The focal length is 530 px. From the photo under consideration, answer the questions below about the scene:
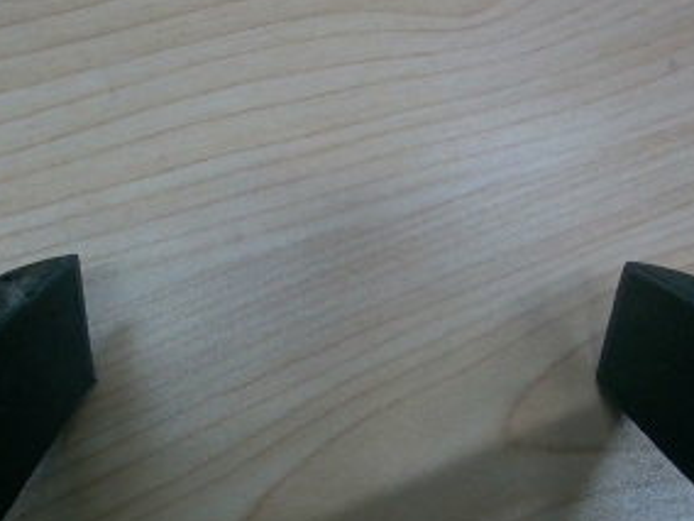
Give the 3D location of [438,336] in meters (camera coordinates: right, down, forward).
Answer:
(0.017, 0.014, 0.102)

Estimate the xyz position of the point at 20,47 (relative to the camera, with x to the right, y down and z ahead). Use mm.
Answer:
(-80, -53, 123)

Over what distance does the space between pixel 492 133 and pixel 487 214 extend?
2.1 cm

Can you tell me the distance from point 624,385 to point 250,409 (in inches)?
2.41

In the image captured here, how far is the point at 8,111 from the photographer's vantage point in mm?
115

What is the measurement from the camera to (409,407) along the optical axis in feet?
0.315

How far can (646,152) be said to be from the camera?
12.5cm

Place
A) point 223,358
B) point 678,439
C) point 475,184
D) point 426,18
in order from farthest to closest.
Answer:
point 426,18, point 475,184, point 223,358, point 678,439

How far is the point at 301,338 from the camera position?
100 millimetres

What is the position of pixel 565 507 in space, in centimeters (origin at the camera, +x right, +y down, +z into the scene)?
(3.6, 4.1, 9.1)

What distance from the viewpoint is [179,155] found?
0.374 ft

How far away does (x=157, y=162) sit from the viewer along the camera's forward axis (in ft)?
0.370

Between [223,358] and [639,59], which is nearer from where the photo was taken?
[223,358]

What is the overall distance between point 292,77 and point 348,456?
0.086 meters

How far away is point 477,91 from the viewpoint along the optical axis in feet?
0.421

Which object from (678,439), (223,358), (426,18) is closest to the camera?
(678,439)

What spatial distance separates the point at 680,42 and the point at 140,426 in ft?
0.507

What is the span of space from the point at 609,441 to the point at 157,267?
0.291 feet

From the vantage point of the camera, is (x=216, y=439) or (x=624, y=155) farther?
(x=624, y=155)

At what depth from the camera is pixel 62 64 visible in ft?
0.399

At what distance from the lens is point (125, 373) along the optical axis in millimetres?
94

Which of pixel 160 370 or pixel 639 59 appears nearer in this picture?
pixel 160 370

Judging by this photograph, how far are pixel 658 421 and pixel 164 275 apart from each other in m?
0.086
